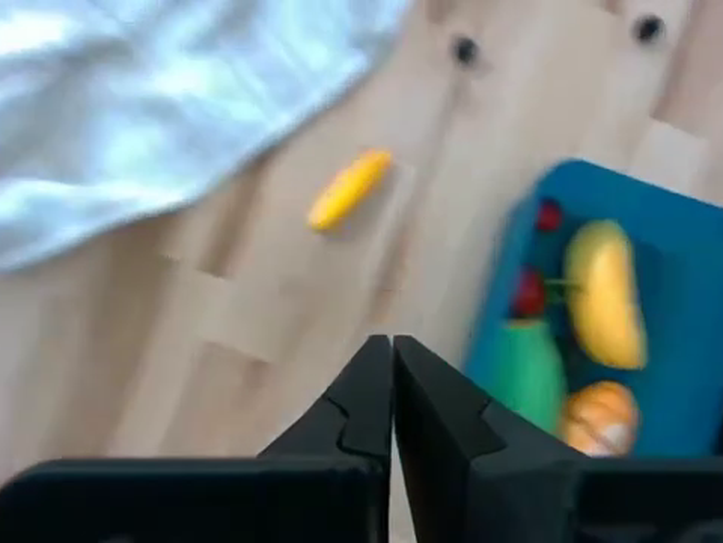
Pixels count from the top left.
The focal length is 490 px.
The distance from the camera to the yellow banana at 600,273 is 28.8 centimetres.
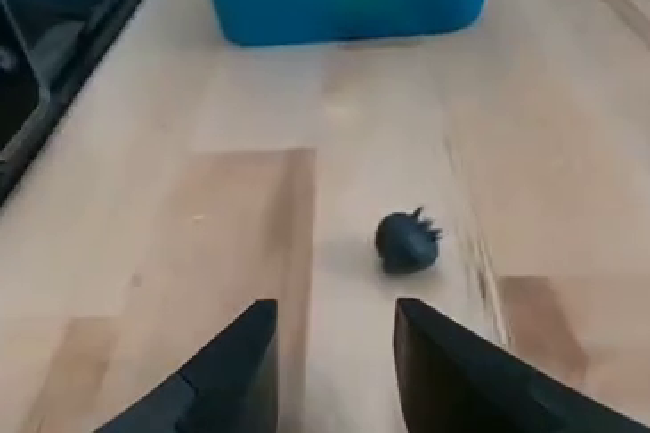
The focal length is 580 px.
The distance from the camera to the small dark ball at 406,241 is 13.6 centimetres.
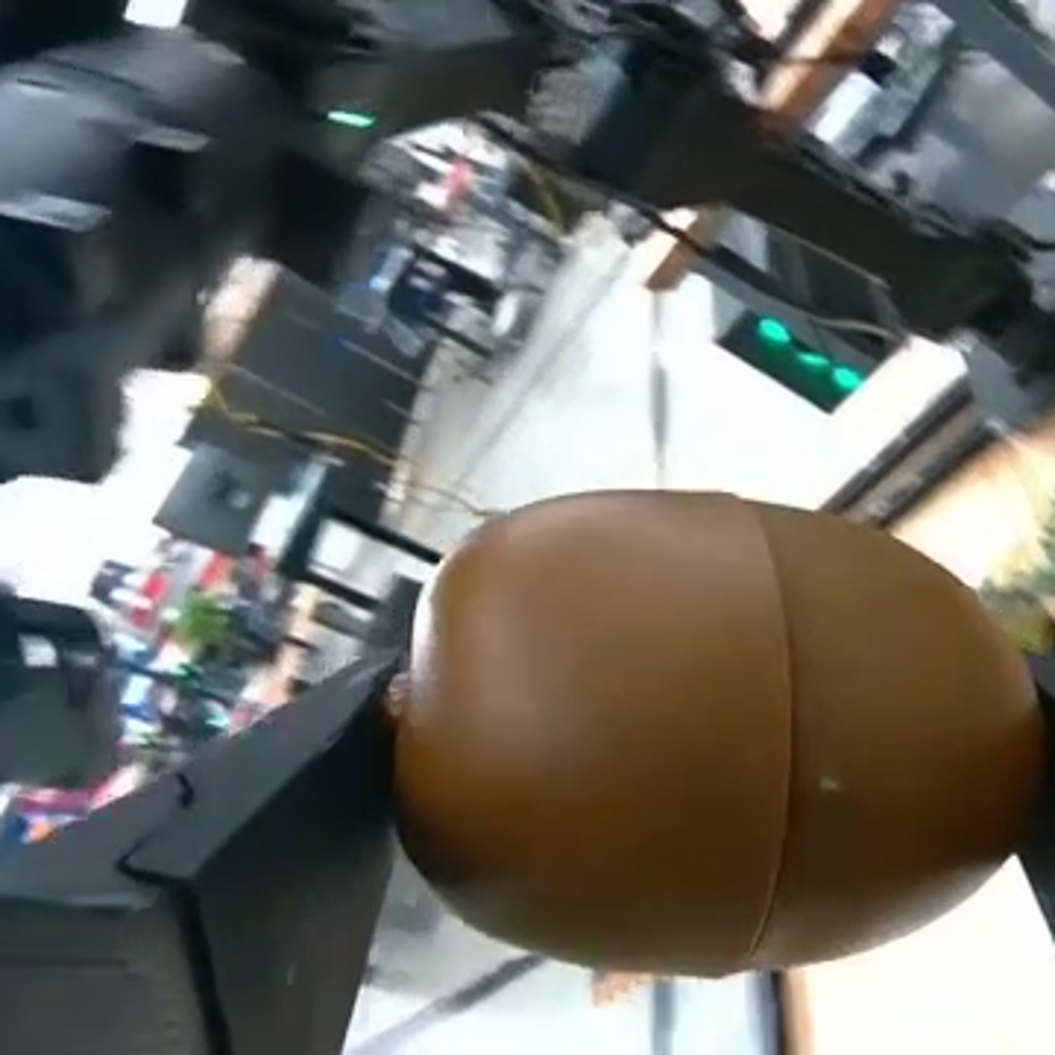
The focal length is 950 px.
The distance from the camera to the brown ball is 7.9 centimetres.
